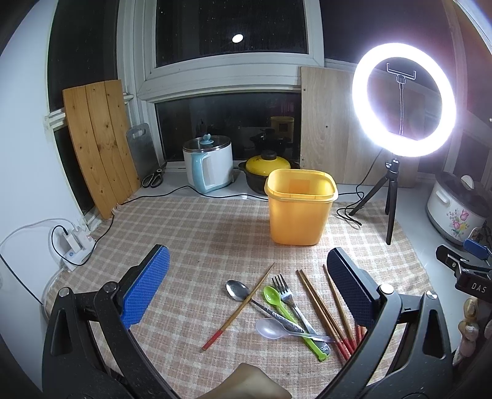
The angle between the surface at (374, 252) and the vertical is 90°.
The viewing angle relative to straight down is 57°.
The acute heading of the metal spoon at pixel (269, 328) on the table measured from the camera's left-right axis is 25°.
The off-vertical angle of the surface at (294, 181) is 6°.
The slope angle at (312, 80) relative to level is 83°.
